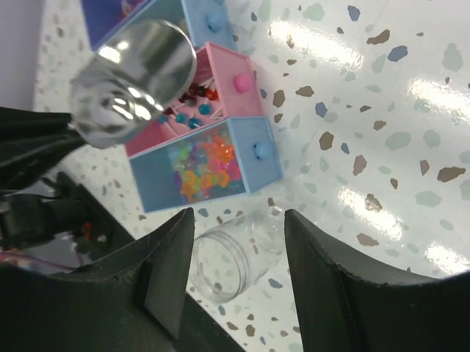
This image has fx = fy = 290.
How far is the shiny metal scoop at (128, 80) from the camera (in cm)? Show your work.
Actual size: about 5.7 cm
Edge pixels: (100, 48), (158, 114)
Size in pixels = sqrt((158 - 100)^2 + (114 - 48)^2) = 88 px
Distance from the camera = focal length * actual size / size in pixels = 290 * 5.7 / 88 = 18.8 cm
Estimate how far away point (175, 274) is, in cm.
10.8
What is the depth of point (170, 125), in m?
0.407
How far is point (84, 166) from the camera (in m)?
0.559
